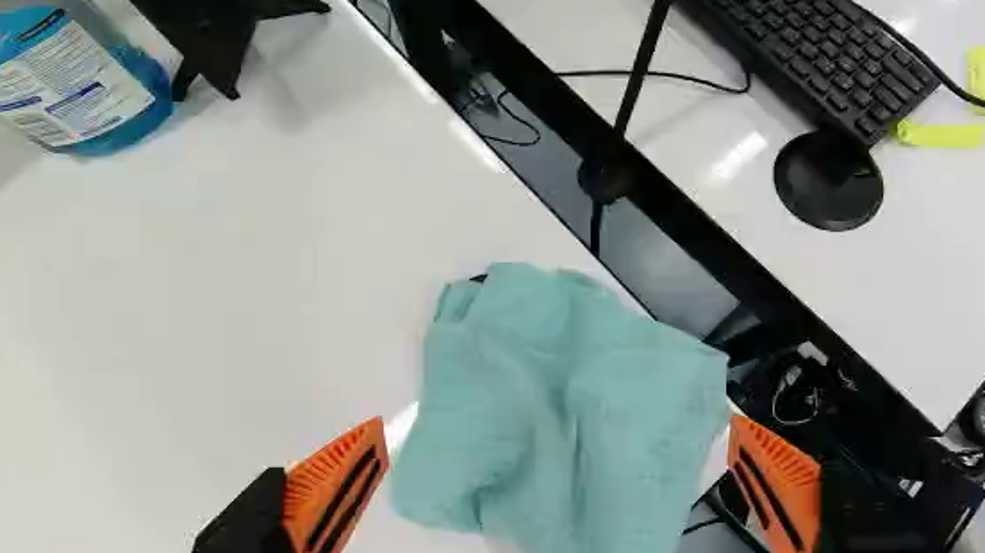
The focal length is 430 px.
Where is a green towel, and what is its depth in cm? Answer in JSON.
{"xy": [570, 412], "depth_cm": 27.5}
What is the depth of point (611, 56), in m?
0.370
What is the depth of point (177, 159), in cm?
34.9
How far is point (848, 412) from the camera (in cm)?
86.6
